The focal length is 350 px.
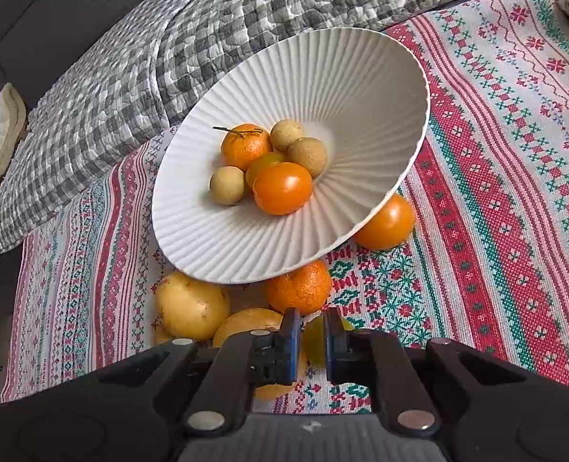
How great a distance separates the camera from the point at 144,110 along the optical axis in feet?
1.170

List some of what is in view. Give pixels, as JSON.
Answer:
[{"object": "yellow-green fruit", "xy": [315, 338]}]

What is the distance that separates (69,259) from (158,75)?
0.245 metres

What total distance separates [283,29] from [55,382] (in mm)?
433

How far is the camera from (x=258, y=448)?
0.164 feet

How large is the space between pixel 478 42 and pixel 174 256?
0.264 metres

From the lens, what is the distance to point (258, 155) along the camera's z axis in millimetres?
243

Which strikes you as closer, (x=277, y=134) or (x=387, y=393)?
(x=387, y=393)

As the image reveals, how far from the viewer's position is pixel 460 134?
0.190 m

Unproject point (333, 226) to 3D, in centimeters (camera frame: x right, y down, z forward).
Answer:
(2.4, -0.2, 17.5)

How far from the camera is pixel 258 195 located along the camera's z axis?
0.693 feet

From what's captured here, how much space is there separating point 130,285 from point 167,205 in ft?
0.291

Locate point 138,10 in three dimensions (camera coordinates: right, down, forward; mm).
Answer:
(-322, -471, 611)

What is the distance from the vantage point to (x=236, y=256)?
0.668 feet

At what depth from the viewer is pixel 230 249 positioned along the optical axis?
21.3cm

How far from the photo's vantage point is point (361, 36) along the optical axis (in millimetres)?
226

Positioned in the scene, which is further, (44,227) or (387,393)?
(44,227)

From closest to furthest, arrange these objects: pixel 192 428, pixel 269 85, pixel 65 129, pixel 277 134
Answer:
pixel 192 428 → pixel 277 134 → pixel 269 85 → pixel 65 129
